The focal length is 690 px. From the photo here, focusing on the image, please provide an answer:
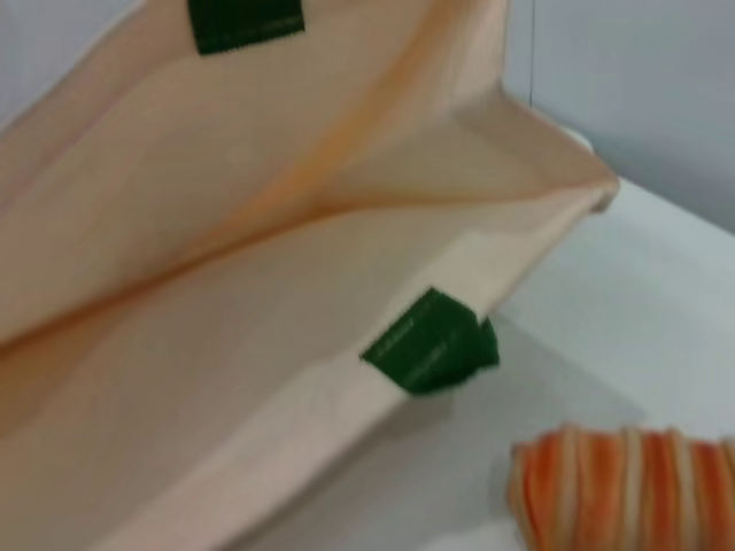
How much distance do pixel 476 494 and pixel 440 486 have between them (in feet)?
0.048

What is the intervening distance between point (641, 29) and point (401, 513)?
0.332 meters

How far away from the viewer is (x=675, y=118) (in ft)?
1.442

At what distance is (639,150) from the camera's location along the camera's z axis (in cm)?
47.5

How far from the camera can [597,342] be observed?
0.329 meters

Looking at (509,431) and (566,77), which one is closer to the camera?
(509,431)

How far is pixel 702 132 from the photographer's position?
0.426 metres

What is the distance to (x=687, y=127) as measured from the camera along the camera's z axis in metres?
0.434

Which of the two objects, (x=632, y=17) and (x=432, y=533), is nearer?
(x=432, y=533)

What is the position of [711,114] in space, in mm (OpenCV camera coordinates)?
(199, -96, 415)

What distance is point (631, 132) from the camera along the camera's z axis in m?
0.476

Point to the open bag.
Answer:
[231,230]

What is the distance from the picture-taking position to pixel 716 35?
1.284 ft

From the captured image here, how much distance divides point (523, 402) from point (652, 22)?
0.261 m

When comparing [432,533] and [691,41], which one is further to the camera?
[691,41]

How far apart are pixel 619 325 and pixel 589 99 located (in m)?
0.224

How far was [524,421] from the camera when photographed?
11.94 inches

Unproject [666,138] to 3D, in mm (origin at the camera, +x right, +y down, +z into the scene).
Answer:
(187, -89, 452)
